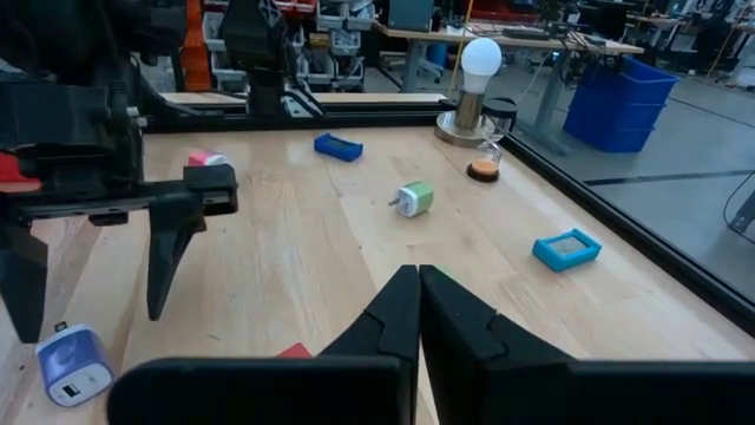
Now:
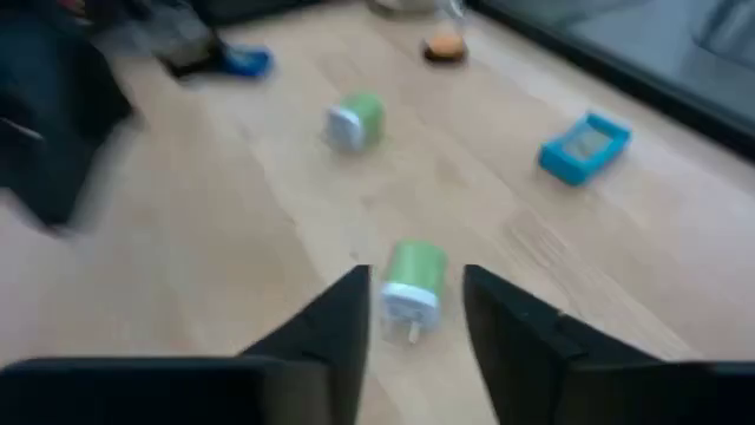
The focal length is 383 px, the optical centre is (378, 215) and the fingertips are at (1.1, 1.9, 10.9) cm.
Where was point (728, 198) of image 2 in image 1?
[665, 304]
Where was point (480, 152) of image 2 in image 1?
[493, 237]
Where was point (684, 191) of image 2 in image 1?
[634, 293]
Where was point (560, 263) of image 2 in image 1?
[532, 311]
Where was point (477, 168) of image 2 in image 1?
[489, 246]
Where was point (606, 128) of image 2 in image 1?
[585, 239]
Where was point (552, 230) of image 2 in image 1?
[531, 292]
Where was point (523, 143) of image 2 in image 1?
[525, 238]
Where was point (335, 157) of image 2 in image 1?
[394, 217]
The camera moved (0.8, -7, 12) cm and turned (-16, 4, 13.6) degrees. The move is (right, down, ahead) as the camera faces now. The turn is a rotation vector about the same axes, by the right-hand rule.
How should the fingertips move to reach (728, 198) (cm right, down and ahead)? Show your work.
Match in image 1: (665, 304)
Lens distortion: small
Without the rotation = (665, 304) rotated by (16, -4, -13.6) degrees = (625, 132)
Parallax in x = 625 - 728 = -103 px
Pixels from centre = 625 - 378 = 247 px
Depth = (focal length · move right - pixels from centre · move ahead) / parallax = (383 · 0.8 - 247 · 12) / (-103) = (306.4 - 2964) / (-103) = -2657.6 / (-103) = 25.8 cm
Right of the camera ≈ 23.9 cm
Down from the camera ≈ -1.1 cm
From the fingertips = (right, down, depth) - fingertips = (23.9, -1.1, 25.8) - (1.1, 1.9, 10.9) = (22.8, -3.0, 14.9) cm
Is that point where the fingertips would close? no
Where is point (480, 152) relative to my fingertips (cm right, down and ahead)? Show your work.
Match in image 1: (493, 237)
Lens distortion: small
Without the rotation = (493, 237) rotated by (16, -4, -13.6) degrees = (457, 105)
Parallax in y = 105 - 152 = -47 px
Pixels from centre = 105 - 215 = -110 px
Depth = (focal length · move down - pixels from centre · move ahead) / parallax = (383 · (-7) - (-110) · 12) / (-47) = (-2681 - (-1320)) / (-47) = -1361 / (-47) = 29.0 cm
Right of the camera = (x - centre x) · depth / focal length = (480 - 378) · 29.0 / 383 = 7.7 cm
Down from the camera = (y - centre y) · depth / focal length = (152 - 215) · 29.0 / 383 = -4.8 cm
From the fingertips = (right, down, depth) - fingertips = (7.7, -4.8, 29.0) - (1.1, 1.9, 10.9) = (6.6, -6.7, 18.1) cm
Is that point where the fingertips would close? no
